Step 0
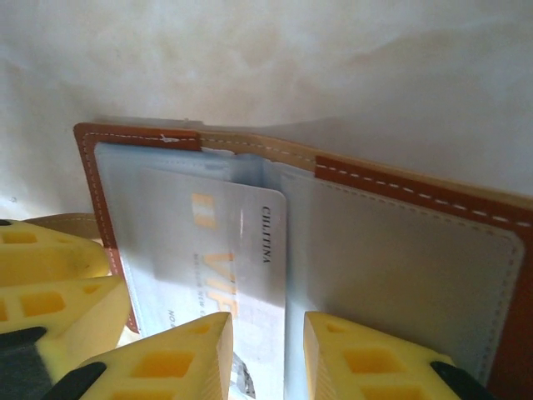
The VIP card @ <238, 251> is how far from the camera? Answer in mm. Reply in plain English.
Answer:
In this image, the depth of the VIP card @ <238, 251> is roughly 102 mm.
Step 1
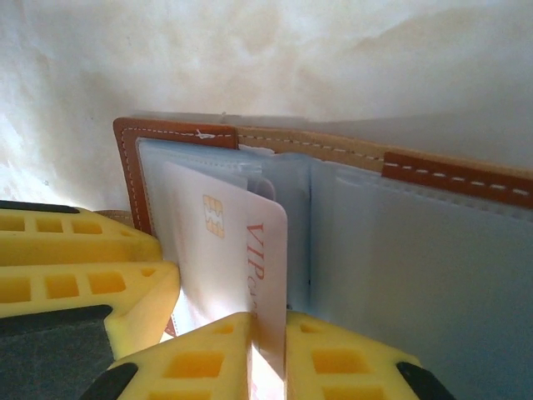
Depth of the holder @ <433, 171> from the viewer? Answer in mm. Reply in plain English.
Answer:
Along the camera's viewing axis, the holder @ <433, 171> is 63 mm out.
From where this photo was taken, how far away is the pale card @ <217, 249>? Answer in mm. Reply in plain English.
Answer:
Looking through the camera, the pale card @ <217, 249> is about 94 mm away.
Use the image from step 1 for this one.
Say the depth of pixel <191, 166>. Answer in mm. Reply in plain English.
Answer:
Pixel <191, 166> sits 95 mm from the camera.
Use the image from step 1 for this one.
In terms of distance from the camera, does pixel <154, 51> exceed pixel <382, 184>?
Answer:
yep
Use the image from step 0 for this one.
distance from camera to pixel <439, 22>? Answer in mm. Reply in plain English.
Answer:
The distance from the camera to pixel <439, 22> is 68 mm.
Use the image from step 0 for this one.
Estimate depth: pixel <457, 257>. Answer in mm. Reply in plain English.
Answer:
Pixel <457, 257> is at a depth of 70 mm.
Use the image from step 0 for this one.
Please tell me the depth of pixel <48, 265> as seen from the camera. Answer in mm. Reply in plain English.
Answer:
In camera coordinates, pixel <48, 265> has a depth of 116 mm.
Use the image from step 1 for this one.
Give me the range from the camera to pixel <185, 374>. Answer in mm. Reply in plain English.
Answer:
The depth of pixel <185, 374> is 71 mm.
